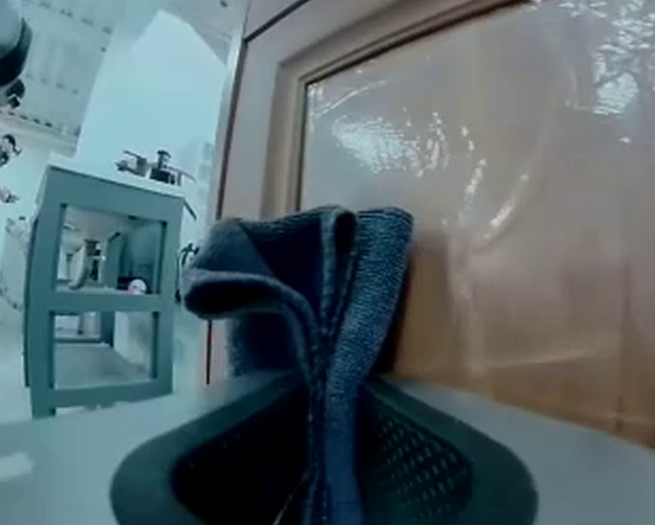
* **range to the dark blue cloth at (316, 319):** 99 mm.
* **estimated depth of point (173, 99):** 3475 mm.
* **depth margin point (212, 69) over point (229, 176):** 3893 mm.
* **which nearer point (73, 188) vs point (250, 212):** Point (250, 212).
